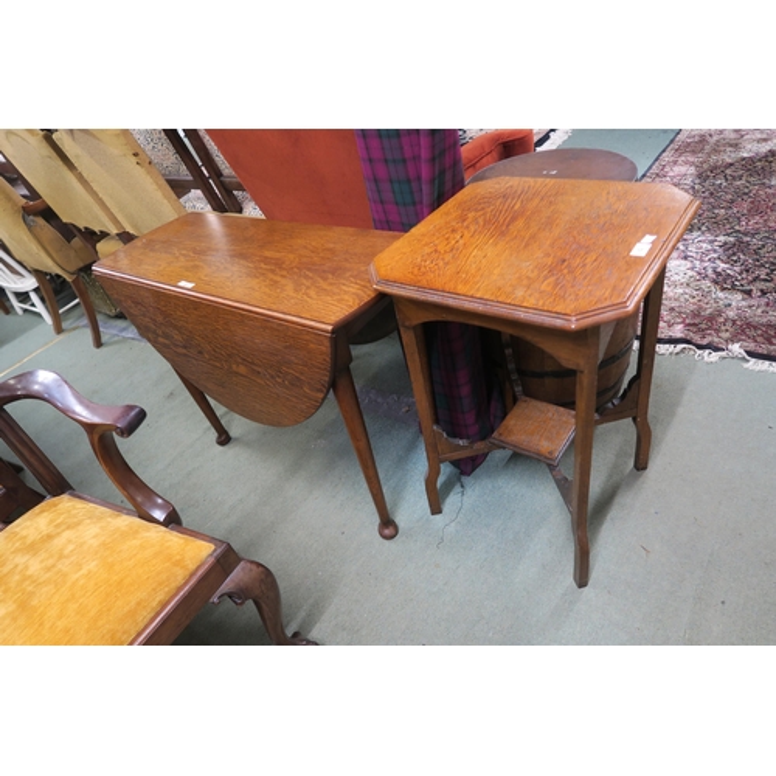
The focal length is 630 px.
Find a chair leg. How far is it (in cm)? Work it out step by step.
Position in the image: (261, 598)
Endpoints: (235, 570), (304, 644)
Size in pixels = sqrt((304 - 235)^2 + (644 - 570)^2) = 101 px
Physical size ≈ 24.4 cm
Depth = focal length * physical size / size in pixels = 630 * 24.4 / 101 = 152.2 cm
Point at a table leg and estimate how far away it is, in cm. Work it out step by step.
Position in the image: (646, 370)
Endpoints: (638, 471), (663, 270)
Size in pixels = sqrt((663 - 638)^2 + (471 - 270)^2) = 203 px
Physical size ≈ 54.1 cm
Depth = focal length * physical size / size in pixels = 630 * 54.1 / 203 = 167.9 cm
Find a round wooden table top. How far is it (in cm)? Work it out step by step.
Position in the image: (562, 165)
Endpoints: (472, 176), (635, 165)
Size in pixels = sqrt((635 - 472)^2 + (176 - 165)^2) = 163 px
Physical size ≈ 55.1 cm
Depth = focal length * physical size / size in pixels = 630 * 55.1 / 163 = 213.0 cm
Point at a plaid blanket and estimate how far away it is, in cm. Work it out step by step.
Position in the image: (399, 207)
Endpoints: (396, 129), (480, 461)
Size in pixels = sqrt((480 - 396)^2 + (461 - 129)^2) = 342 px
Physical size ≈ 97.4 cm
Depth = focal length * physical size / size in pixels = 630 * 97.4 / 342 = 179.4 cm
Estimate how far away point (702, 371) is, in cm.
228.0
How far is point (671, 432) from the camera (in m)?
2.093
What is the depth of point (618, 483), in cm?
199.4
